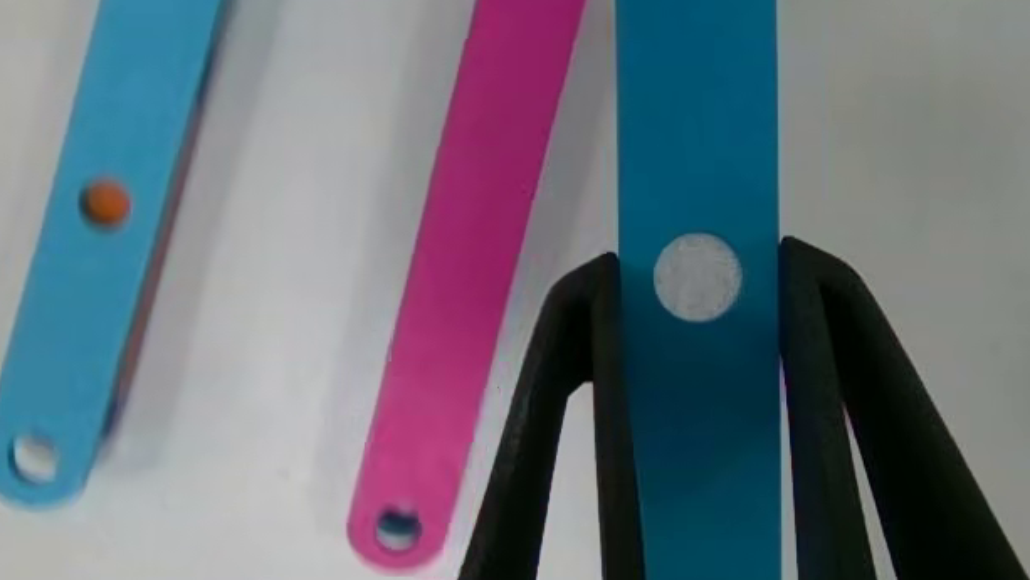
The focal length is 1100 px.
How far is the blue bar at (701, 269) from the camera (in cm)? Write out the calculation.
Real size ≈ 1.9 cm
Opposite edges: (623, 271), (777, 269)
Size in pixels = √((777 - 623)² + (271 - 269)²) = 154 px
Depth = focal length · real size / size in pixels = 1100 · 1.9 / 154 = 13.6 cm
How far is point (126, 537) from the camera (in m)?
0.225
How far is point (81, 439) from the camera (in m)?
0.207
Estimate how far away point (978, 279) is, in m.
0.233
